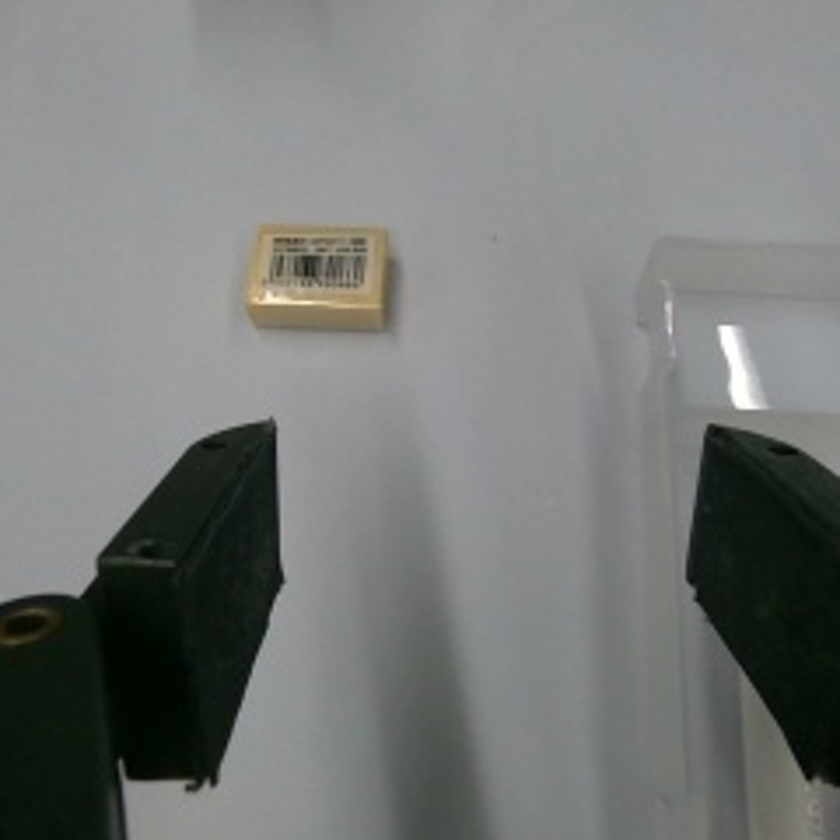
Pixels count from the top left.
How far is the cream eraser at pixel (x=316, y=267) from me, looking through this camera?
0.180 meters.

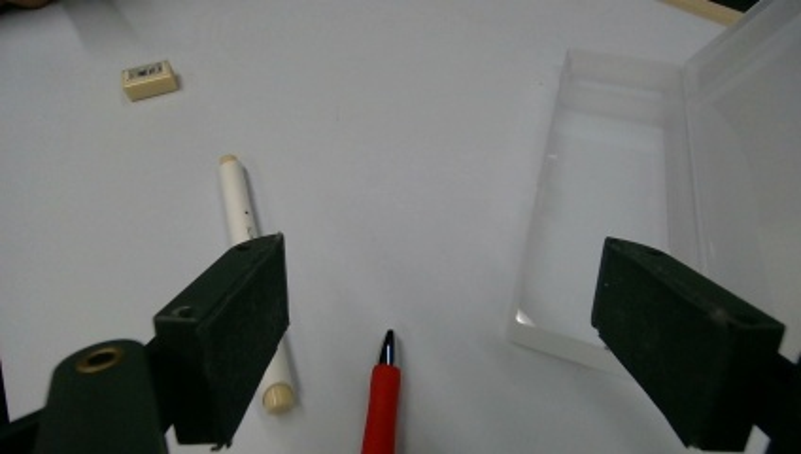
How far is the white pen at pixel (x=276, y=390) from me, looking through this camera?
0.155 meters.

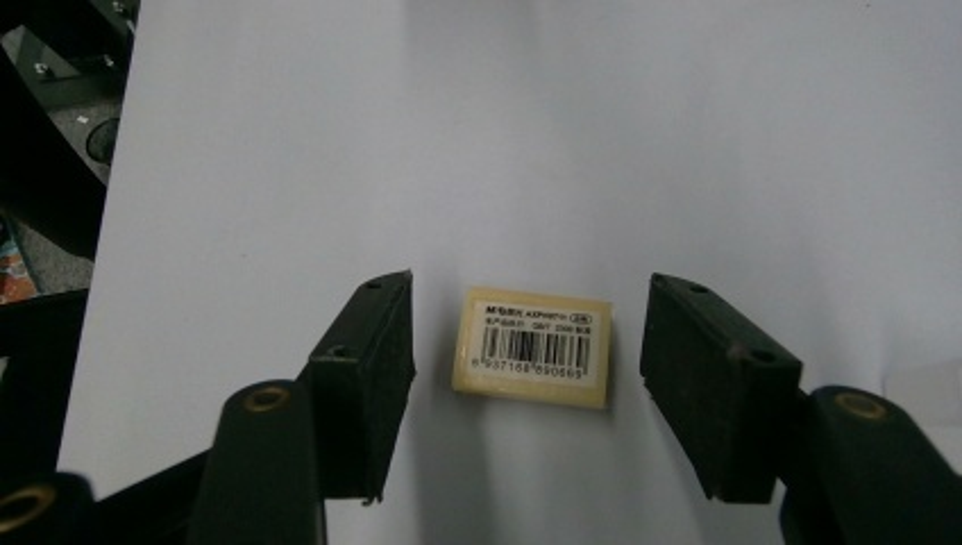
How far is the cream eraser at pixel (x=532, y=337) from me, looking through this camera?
0.105 meters.

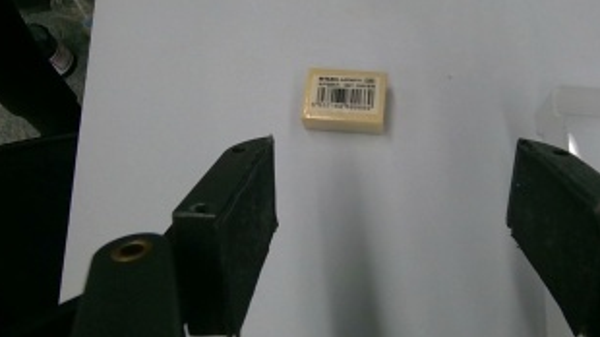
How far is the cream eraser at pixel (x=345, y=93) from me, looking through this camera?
0.165 meters.

